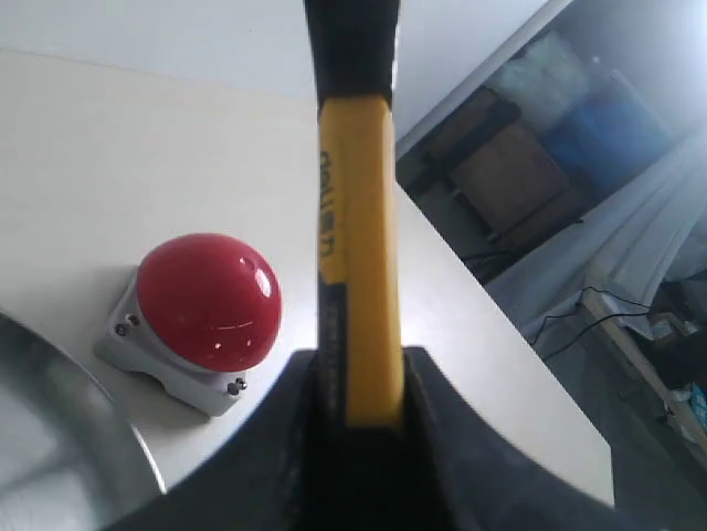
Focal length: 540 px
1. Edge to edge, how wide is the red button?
3.3 inches.
